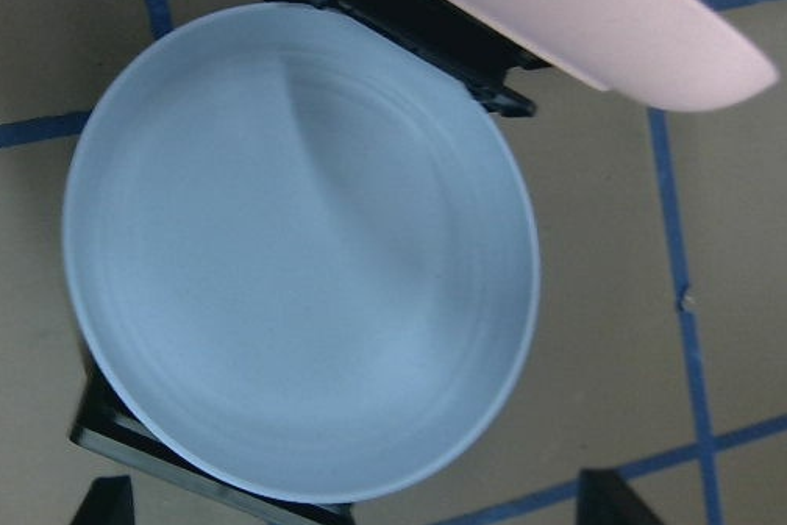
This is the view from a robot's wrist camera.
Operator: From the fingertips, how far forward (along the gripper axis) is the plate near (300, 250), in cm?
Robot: approx. 16.9 centimeters
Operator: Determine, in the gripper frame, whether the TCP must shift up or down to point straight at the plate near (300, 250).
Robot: up
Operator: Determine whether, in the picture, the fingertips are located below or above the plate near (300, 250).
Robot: below
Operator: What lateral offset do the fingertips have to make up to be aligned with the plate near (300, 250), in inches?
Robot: left by 0.4 inches
